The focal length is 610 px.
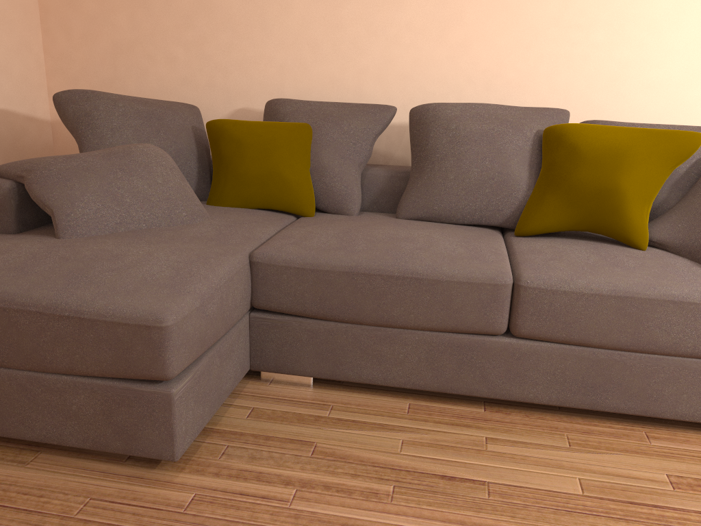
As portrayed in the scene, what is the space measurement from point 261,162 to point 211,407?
1318 millimetres

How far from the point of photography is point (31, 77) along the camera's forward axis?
370 cm

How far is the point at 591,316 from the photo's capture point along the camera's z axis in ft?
7.01

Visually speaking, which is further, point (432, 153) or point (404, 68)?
point (404, 68)

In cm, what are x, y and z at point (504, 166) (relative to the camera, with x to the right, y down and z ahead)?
(70, -44, 277)

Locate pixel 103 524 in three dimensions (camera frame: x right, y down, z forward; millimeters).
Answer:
(-681, 718, 1670)

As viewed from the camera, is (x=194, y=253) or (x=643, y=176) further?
(x=643, y=176)

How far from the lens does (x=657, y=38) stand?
315 centimetres

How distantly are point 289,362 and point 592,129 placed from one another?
164 cm

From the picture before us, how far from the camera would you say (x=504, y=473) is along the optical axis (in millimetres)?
1947

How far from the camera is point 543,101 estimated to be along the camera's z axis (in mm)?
3331

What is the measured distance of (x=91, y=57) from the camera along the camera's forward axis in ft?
12.3

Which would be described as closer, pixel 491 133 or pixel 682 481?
pixel 682 481

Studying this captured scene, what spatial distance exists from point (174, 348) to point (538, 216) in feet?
5.42

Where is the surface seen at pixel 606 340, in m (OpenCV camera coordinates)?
(0.91, 0.27, 2.15)

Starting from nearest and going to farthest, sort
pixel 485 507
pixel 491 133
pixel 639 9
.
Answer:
1. pixel 485 507
2. pixel 491 133
3. pixel 639 9

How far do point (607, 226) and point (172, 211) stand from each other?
1.80m

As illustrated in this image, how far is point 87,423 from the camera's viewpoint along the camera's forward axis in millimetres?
1877

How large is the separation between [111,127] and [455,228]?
67.1 inches

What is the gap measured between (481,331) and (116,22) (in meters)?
2.91

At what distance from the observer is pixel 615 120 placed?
3.29 m

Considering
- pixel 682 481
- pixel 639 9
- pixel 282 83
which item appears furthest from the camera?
pixel 282 83

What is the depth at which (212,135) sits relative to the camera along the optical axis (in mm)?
3096
